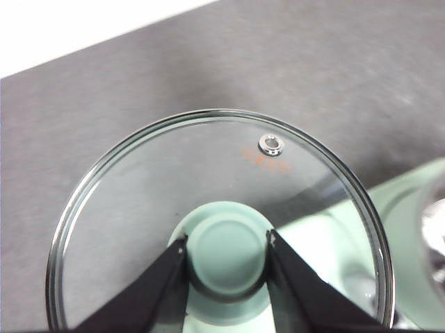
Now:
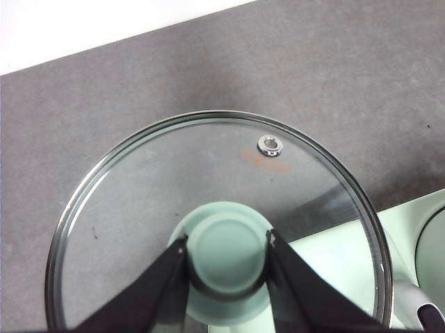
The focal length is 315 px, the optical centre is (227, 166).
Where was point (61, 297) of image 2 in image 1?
moved
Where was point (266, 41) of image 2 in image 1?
[223, 41]
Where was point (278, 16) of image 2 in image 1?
[234, 16]
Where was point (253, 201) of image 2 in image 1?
hidden
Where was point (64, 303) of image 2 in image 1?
moved
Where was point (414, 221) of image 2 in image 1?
hidden
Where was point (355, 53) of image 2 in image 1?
[312, 49]
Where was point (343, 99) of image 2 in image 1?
[302, 95]
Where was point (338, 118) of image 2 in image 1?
[298, 114]
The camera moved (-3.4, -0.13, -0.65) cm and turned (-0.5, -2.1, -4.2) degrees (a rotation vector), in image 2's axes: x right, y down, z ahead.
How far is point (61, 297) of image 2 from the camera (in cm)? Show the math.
Match in image 1: it moved, so can't triangulate
Depth by eye ≈ 13.8 cm
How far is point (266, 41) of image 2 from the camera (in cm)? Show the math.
Match in image 1: (223, 41)
Lens distortion: small
Without the rotation = (223, 41) rotated by (0.5, 2.1, 4.2) degrees = (244, 38)
Disparity in x = 244 − 266 = -22 px
Pixels from centre = 244 − 227 = 17 px
Depth = (focal length × move right − pixels from centre × move ahead) ÷ disparity = (315 × (-3.4) − 17 × (-0.65)) ÷ (-22) = (-1071 − (-11.05)) ÷ (-22) = -1059.95 ÷ (-22) = 48.2 cm
